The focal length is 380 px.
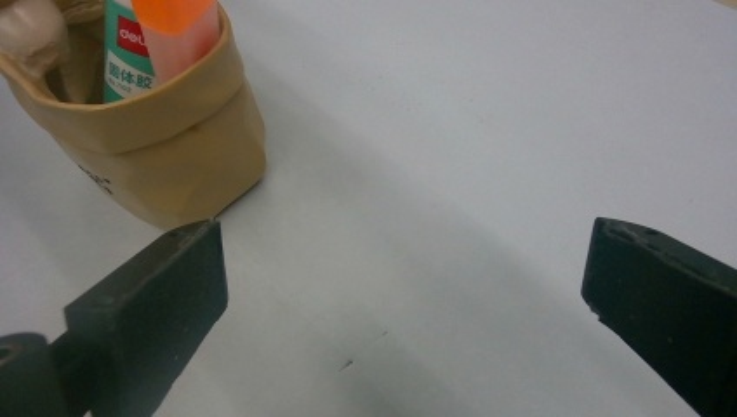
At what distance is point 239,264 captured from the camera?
0.527ft

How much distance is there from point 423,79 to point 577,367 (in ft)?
0.55

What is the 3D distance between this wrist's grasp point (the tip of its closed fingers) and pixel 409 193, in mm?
73

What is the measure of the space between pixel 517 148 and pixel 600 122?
58mm

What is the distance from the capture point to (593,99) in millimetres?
224

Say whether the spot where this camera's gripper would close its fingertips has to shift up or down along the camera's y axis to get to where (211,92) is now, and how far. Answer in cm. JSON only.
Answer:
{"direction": "up", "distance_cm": 4.4}

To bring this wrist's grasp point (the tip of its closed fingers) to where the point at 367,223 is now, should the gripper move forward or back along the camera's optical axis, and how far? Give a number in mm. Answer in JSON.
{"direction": "forward", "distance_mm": 62}

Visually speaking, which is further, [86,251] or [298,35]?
[298,35]

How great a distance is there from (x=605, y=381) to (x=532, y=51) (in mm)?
198

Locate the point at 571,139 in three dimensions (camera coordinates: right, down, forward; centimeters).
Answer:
(11.2, -3.7, 20.7)

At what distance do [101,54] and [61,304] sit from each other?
0.10 m

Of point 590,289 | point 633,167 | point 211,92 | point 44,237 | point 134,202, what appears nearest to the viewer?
point 590,289

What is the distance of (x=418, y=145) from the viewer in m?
0.20

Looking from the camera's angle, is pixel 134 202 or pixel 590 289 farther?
pixel 134 202

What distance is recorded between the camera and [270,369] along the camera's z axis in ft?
0.46

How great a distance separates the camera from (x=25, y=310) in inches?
5.80

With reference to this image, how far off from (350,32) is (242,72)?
13.5 centimetres

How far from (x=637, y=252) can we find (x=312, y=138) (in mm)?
156

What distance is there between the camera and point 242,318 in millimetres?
149

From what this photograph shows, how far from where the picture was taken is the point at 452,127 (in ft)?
0.68

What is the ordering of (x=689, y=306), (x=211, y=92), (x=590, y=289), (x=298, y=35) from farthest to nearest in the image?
(x=298, y=35), (x=211, y=92), (x=590, y=289), (x=689, y=306)

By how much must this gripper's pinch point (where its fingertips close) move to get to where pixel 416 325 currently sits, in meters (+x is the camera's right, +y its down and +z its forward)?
(0.011, 0.041, 0.038)

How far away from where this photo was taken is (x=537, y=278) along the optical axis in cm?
16.4

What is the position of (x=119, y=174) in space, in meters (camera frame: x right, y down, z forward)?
(-0.083, -0.011, 0.126)

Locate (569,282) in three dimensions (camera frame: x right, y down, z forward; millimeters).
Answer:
(88, 32, 163)

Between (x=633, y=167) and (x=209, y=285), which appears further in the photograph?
(x=633, y=167)

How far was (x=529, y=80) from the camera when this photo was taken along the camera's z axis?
23.0 cm
